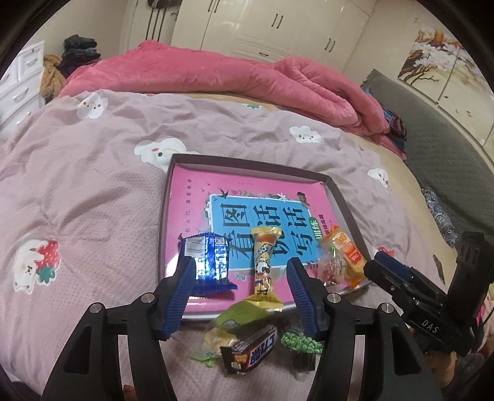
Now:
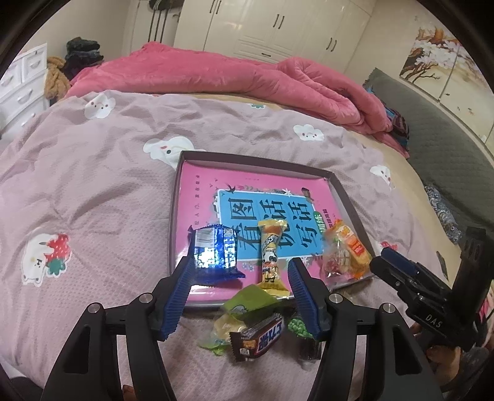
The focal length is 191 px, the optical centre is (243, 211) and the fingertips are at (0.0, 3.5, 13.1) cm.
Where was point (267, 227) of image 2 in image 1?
[261, 235]
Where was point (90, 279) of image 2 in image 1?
[79, 287]
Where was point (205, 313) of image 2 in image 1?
[196, 325]
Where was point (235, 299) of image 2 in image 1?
[226, 314]
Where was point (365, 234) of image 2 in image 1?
[362, 241]
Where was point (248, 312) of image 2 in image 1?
[239, 326]
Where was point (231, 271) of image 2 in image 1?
[222, 282]
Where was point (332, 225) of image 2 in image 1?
[328, 232]
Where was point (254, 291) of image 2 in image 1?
[245, 306]
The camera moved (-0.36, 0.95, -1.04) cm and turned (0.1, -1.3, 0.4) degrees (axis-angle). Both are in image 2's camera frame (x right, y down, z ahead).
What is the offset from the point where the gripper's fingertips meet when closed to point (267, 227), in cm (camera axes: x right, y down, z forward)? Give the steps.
In image 1: (261, 235)
Lens distortion: small
Corrected for the turn = (261, 235) rotated by (-0.1, 1.3, -0.4) degrees = (266, 235)
Shift in y = 235 - 227 = 8 px, too small to triangulate
Depth ~ 23.8 cm
Right of the camera ~ 3.1 cm
Down from the camera ~ 2.1 cm
From the fingertips = (right, down, depth) - fingertips = (3.1, 2.1, 23.8) - (0.0, 3.5, 13.1) = (3.1, -1.4, 10.7) cm
Between the fingers? no
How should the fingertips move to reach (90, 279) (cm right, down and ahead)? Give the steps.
In image 1: (79, 287)
Lens distortion: too large to triangulate
Depth ~ 14.9 cm
Right of the camera ~ -16.8 cm
Down from the camera ~ 7.4 cm
From the fingertips = (right, down, depth) - fingertips = (-16.8, 7.4, 14.9) - (0.0, 3.5, 13.1) = (-16.8, 3.9, 1.8) cm
Between the fingers? no
